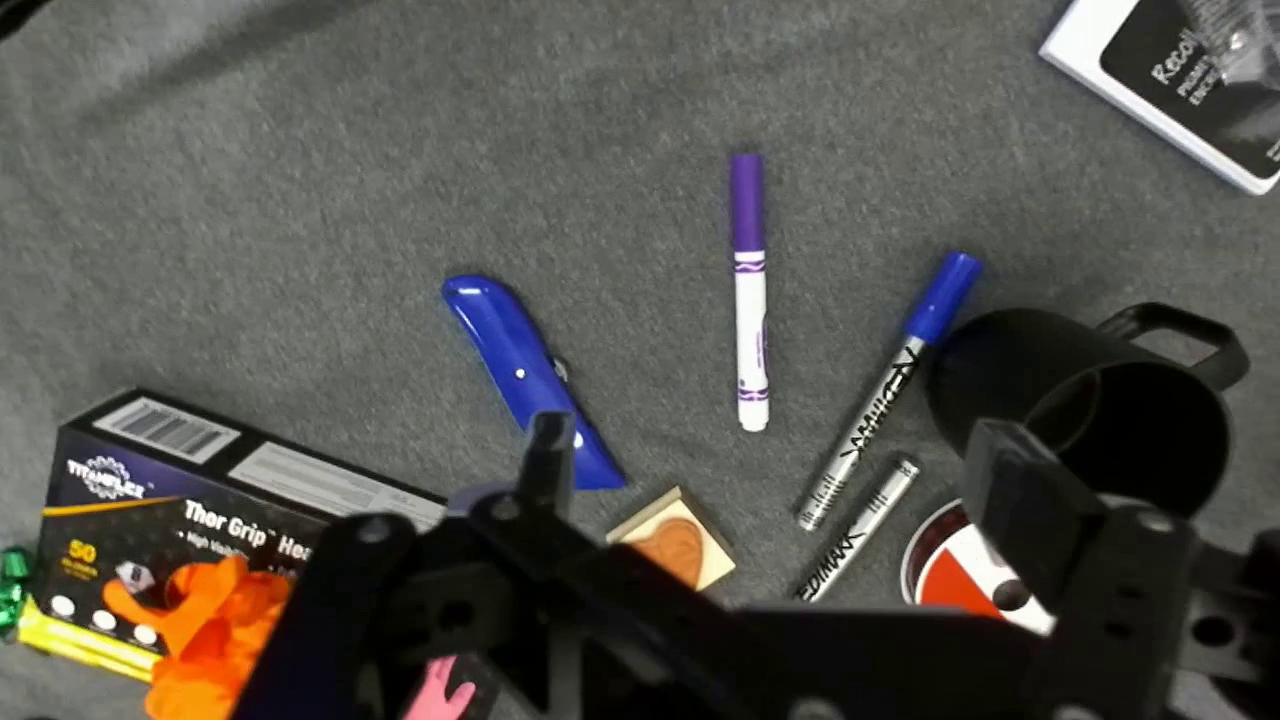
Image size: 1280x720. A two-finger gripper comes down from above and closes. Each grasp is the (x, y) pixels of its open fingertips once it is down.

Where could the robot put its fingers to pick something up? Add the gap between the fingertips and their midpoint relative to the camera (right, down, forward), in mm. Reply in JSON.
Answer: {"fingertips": [[713, 300], [784, 295]], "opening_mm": 36, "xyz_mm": [55, -33, 367]}

